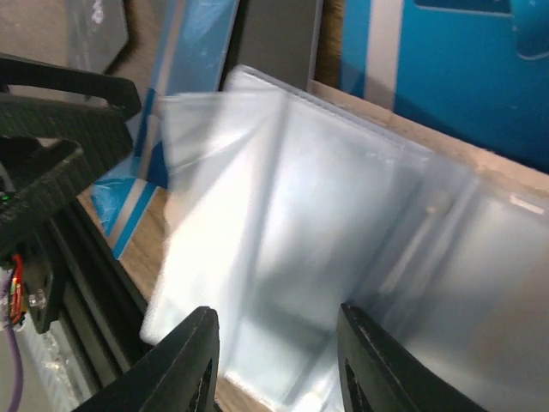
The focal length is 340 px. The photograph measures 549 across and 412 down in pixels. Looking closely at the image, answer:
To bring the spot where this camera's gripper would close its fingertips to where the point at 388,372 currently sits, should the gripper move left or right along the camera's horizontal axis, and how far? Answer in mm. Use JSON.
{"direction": "right", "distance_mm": 20}

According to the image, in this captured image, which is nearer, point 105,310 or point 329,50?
point 329,50

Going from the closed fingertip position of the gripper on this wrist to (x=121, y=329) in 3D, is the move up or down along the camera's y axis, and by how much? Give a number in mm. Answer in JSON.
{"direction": "down", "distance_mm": 40}

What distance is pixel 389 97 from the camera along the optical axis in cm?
9.1

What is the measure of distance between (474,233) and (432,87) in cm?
3.7

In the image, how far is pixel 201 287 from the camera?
12.1cm

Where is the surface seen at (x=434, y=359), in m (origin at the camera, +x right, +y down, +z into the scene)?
(0.039, 0.037, 0.081)

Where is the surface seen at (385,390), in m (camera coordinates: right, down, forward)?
(0.021, 0.034, 0.060)

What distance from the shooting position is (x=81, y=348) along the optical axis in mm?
234

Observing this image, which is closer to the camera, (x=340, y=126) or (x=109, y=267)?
(x=340, y=126)

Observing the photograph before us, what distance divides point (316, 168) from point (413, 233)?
3.0 centimetres

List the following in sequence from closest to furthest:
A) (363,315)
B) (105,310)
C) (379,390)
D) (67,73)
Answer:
(379,390) → (363,315) → (67,73) → (105,310)

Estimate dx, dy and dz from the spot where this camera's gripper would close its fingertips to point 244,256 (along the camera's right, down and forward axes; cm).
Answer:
(-1.0, -1.8, 1.2)

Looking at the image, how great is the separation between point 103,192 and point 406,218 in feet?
0.60

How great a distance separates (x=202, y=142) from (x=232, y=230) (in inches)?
1.39

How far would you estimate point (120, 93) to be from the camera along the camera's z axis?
158 mm

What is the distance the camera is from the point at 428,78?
0.277 ft

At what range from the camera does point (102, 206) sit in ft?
0.68

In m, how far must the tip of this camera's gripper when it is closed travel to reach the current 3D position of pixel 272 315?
0.009

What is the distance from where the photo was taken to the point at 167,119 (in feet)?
0.46

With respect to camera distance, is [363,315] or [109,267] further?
[109,267]

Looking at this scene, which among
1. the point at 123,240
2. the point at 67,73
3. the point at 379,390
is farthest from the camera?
the point at 123,240

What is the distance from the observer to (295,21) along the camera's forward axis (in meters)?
0.11

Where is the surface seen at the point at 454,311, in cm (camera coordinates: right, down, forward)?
(4.3, 2.5, 7.8)

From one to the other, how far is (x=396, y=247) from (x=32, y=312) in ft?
0.99

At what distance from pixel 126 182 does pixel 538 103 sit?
179mm

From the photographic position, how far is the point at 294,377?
105mm
